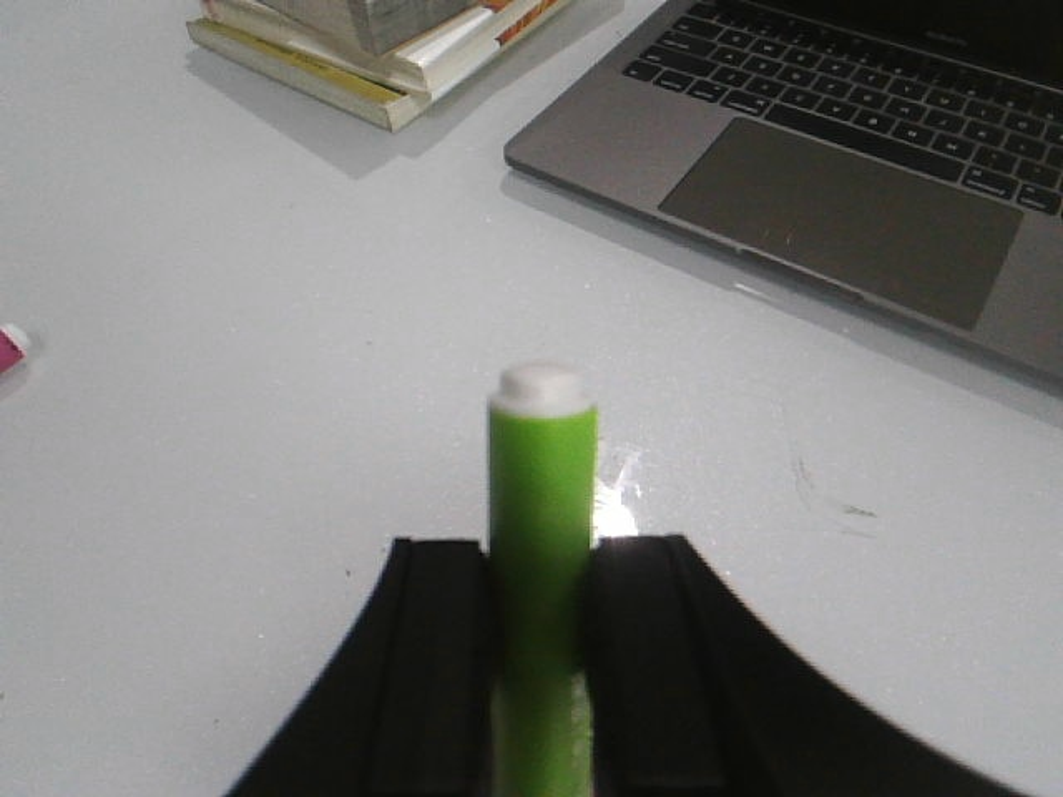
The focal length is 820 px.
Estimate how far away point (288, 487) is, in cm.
28.6
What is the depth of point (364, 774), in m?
0.071
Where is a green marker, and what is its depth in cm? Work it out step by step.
Pixel: (543, 422)
Edges: (495, 580), (582, 580)
Size in the image = 582 - 495 = 87 px
Actual size ≈ 1.1 cm
Depth = focal length * actual size / size in the image = 820 * 1.1 / 87 = 10.4 cm
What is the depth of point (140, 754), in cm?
23.2
